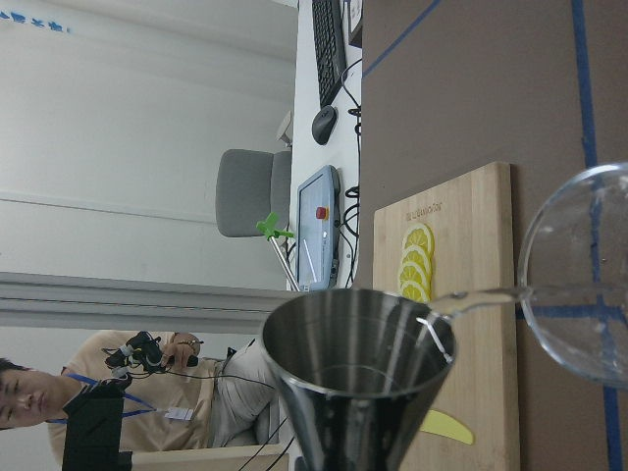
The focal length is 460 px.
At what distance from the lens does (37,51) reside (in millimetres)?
2462

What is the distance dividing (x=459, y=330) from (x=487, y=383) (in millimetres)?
59

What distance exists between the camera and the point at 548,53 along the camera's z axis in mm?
405

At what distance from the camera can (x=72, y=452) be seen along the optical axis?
1.045 m

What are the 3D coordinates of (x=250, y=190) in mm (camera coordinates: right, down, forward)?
(-296, -219, 2113)

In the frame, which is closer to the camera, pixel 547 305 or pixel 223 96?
pixel 547 305

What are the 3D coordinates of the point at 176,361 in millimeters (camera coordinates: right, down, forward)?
(-404, 361, 1333)

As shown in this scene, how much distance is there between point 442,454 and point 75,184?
8.049 ft

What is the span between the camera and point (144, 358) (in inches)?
46.53

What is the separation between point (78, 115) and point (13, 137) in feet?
1.117

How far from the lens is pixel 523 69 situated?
0.432 meters

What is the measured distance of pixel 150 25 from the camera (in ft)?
7.731

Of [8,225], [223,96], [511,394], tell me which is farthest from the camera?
[223,96]

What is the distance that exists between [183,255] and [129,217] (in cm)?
35.7

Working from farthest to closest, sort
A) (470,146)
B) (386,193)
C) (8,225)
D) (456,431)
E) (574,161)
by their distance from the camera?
(8,225) > (386,193) > (470,146) > (456,431) > (574,161)

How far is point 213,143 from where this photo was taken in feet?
8.951

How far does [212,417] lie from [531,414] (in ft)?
4.614

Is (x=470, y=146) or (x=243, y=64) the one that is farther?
(x=243, y=64)

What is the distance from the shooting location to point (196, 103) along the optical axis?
8.958ft

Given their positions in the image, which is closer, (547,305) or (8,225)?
(547,305)

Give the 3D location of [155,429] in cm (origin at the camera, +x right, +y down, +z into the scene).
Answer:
(-54.2, 65.2, 155.3)

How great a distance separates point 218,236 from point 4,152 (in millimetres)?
1159

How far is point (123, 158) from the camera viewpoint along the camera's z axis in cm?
252.4
